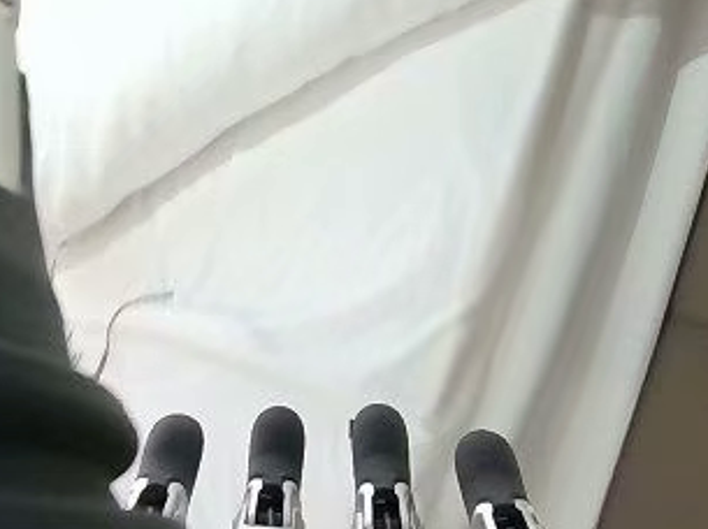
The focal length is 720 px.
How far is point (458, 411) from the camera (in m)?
0.469
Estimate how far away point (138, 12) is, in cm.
77.6
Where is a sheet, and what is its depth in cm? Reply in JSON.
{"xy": [444, 237], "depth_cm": 48.6}
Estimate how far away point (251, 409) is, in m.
0.597
